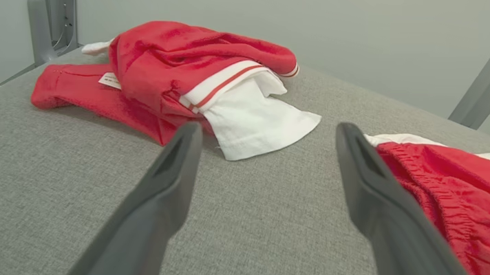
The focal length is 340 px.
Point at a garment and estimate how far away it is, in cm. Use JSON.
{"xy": [192, 73], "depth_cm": 26.8}
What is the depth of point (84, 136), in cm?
26.2
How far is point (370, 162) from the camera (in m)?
0.09
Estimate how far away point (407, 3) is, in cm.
67.8
